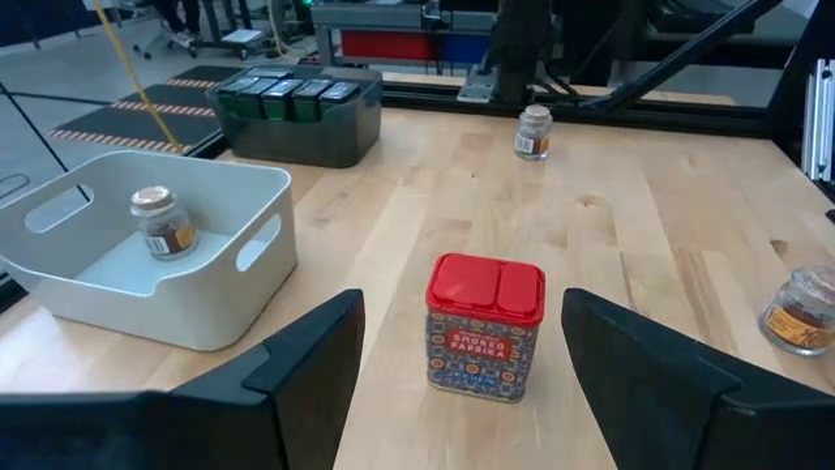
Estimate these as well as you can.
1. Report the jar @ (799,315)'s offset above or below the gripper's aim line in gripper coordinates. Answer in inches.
Down: 3.6 in.
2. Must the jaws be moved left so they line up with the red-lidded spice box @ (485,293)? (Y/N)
N.
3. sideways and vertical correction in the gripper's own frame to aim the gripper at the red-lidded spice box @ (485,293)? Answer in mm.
Right: 25 mm, down: 53 mm.
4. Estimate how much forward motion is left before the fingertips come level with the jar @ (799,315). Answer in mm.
About 154 mm.
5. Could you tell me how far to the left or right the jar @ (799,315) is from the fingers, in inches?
Right: 9.7 in.
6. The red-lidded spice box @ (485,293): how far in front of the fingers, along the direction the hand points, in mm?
About 114 mm.
